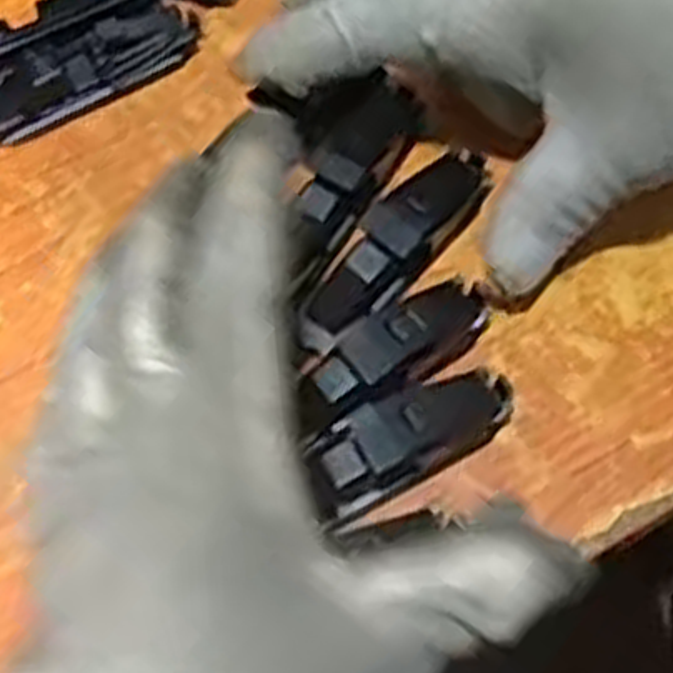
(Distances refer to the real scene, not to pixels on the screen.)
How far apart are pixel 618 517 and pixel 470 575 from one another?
7.6cm

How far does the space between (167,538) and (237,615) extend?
22 millimetres

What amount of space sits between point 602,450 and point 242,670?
0.13 m

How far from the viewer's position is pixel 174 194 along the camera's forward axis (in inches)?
13.52

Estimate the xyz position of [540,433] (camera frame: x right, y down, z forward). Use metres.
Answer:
(0.057, 0.027, 0.367)

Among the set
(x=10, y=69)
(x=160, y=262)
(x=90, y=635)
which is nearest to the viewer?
(x=90, y=635)

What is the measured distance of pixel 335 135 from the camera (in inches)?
15.70

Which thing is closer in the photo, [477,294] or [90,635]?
[90,635]

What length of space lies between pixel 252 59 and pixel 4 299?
0.10 meters

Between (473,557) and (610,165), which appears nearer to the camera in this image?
(473,557)

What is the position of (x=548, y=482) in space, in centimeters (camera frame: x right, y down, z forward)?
(5.8, 3.9, 36.0)

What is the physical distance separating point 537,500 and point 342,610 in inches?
3.44

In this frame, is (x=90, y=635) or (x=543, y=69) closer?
(x=90, y=635)

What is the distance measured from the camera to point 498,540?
30.0cm

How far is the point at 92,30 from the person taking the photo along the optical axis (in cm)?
39.8

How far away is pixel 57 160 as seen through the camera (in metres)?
0.40

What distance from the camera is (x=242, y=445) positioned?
11.56 inches

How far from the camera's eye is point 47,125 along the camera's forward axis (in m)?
0.41

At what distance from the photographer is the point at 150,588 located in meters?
0.28

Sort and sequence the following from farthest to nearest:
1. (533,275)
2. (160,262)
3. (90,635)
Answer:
(533,275)
(160,262)
(90,635)

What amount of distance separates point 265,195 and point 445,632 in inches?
4.22

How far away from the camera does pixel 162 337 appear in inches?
12.62

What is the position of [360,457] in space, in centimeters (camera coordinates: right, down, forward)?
(0.6, 3.1, 34.6)
